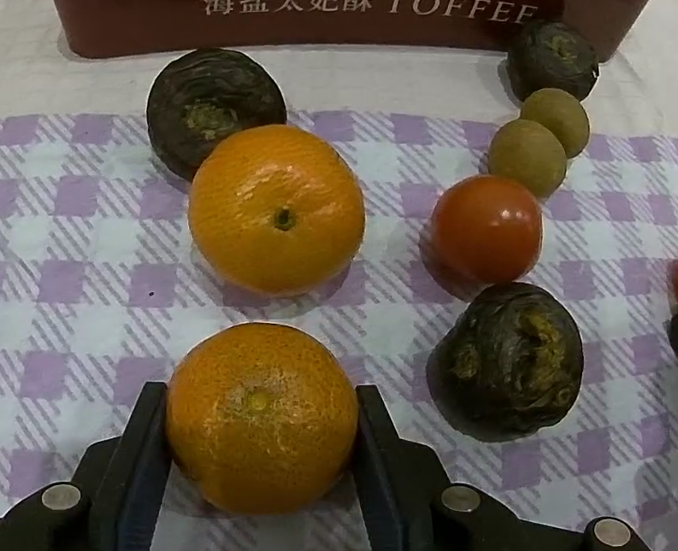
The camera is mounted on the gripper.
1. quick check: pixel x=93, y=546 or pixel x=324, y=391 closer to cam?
pixel x=93, y=546
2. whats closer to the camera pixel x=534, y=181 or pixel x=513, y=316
pixel x=513, y=316
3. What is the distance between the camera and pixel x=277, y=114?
13.8cm
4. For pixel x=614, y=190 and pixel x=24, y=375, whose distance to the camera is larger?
pixel x=614, y=190
